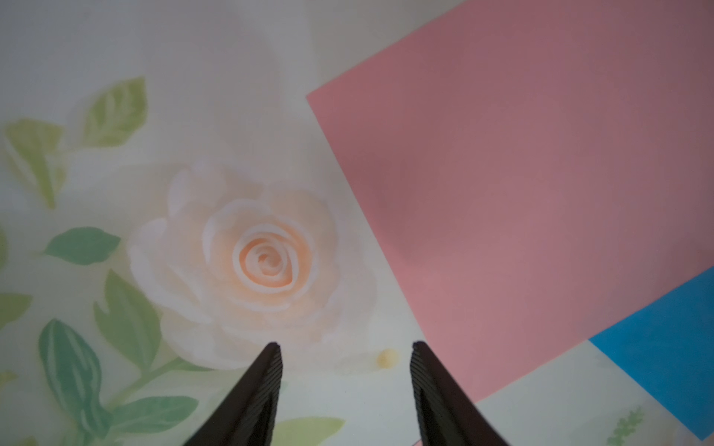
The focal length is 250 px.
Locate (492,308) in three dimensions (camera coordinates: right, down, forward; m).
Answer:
(0.077, 0.047, 0.135)

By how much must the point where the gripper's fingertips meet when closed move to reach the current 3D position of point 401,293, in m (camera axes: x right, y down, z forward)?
(0.026, -0.014, 0.031)

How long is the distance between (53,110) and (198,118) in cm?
5.0

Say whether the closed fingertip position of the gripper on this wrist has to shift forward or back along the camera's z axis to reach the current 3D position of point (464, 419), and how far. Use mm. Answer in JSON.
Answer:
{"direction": "back", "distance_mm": 34}

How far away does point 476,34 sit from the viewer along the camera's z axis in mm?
103

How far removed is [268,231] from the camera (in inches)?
4.35

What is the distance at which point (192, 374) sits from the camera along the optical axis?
122 mm

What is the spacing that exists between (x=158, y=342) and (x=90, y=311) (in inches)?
1.21

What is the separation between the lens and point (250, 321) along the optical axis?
0.389ft

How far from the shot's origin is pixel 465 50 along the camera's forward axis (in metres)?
0.104

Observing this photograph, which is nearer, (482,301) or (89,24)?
(89,24)

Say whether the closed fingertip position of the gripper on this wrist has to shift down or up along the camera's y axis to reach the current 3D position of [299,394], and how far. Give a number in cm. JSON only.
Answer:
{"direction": "down", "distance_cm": 3.7}

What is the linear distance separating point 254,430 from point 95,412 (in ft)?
0.370

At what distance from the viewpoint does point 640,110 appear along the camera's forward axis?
11.7cm

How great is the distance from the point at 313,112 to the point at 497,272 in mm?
117

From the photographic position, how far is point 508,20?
4.05 inches

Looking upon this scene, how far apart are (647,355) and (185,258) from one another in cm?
27.1

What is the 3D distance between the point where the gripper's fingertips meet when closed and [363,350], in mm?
38

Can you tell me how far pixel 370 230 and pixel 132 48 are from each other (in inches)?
4.39

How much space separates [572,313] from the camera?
0.142 metres

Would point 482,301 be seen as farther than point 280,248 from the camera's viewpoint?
Yes

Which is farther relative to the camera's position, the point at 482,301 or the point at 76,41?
the point at 482,301

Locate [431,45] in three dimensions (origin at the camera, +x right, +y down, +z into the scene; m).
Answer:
(0.033, -0.065, 0.102)

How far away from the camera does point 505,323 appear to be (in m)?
0.138

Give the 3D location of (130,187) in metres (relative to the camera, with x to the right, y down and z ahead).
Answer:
(-0.089, -0.011, 0.101)
